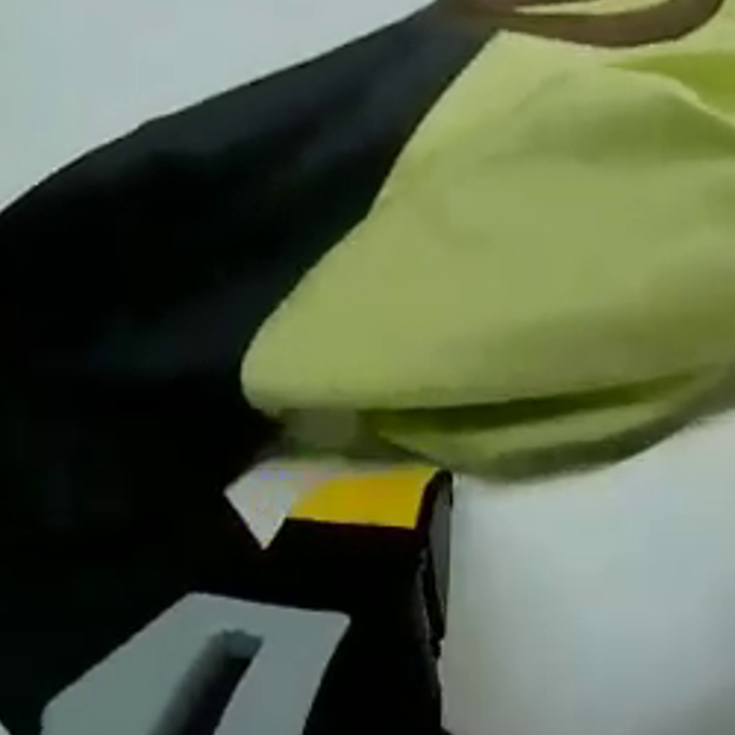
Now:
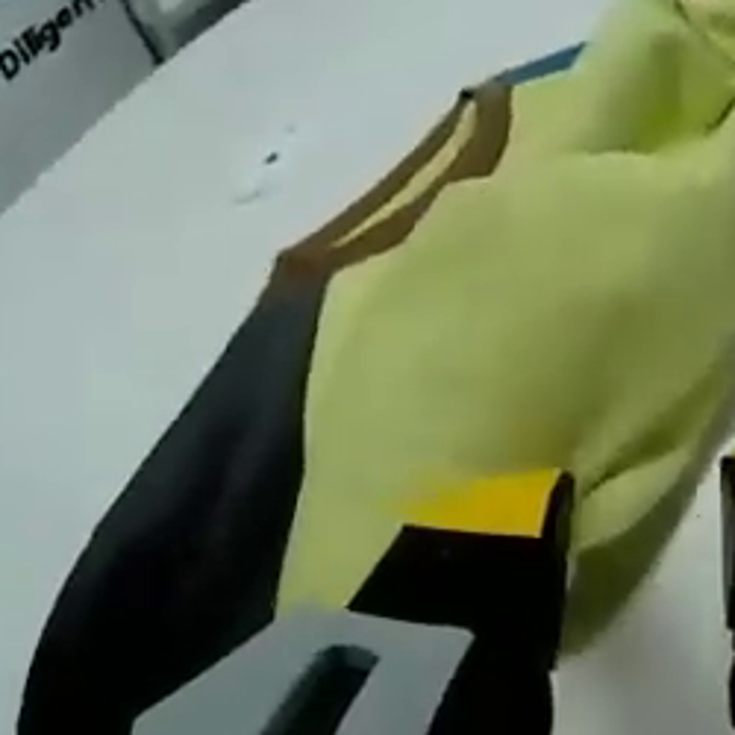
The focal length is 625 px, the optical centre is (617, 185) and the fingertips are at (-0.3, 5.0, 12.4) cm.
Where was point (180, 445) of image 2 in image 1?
[292, 88]
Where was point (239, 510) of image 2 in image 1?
[326, 170]
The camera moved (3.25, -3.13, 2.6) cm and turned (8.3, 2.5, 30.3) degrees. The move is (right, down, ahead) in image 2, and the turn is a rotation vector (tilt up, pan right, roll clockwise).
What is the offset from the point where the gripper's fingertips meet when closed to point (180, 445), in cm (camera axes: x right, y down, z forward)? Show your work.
Match in image 1: (292, 88)
Lens distortion: too large to triangulate
Estimated depth ~ 16.8 cm
Right of the camera ~ -15.5 cm
Down from the camera ~ 9.3 cm
Offset = (right, down, depth) - fingertips = (-15.5, 9.3, 16.8) - (-0.3, 5.0, 12.4) = (-15.2, 4.3, 4.4) cm
Between the fingers? no
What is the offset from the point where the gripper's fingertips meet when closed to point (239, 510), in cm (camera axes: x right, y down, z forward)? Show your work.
Match in image 1: (326, 170)
Lens distortion: too large to triangulate
Estimated depth ~ 14.3 cm
Right of the camera ~ -11.3 cm
Down from the camera ~ 9.7 cm
Offset = (right, down, depth) - fingertips = (-11.3, 9.7, 14.3) - (-0.3, 5.0, 12.4) = (-11.0, 4.7, 1.9) cm
Between the fingers? no
